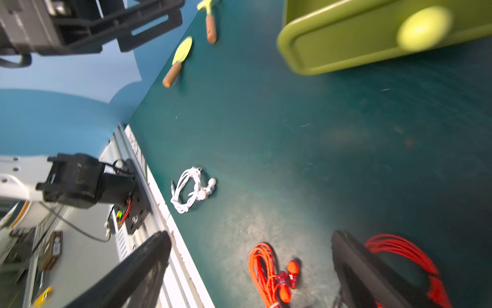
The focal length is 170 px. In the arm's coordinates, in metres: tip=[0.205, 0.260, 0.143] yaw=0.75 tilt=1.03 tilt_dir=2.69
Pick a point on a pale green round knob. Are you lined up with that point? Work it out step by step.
Pale green round knob: at (426, 28)
Where the gripper would land if lowered straight down: (306, 242)
Gap right in the picture ≈ 0.120 m
Gap up in the picture ≈ 0.120 m
Picture right, in the arm's axes = (cos(yaw), sin(yaw)) = (cos(0.75), sin(0.75)) = (0.732, 0.682)
Picture up, in the arm's axes = (-sin(yaw), cos(yaw)) = (-0.682, 0.732)
Move = gap right × picture right + gap up × picture up = 0.120 × (0.732, 0.682) + 0.120 × (-0.682, 0.732) = (0.006, 0.170) m
New position = tip + move = (0.205, 0.260) + (0.006, 0.170) = (0.211, 0.430) m
Length of the move = √(0.006² + 0.170²) = 0.170 m
Lined up (within 0.02 m)? 0.170 ≥ 0.02, so no
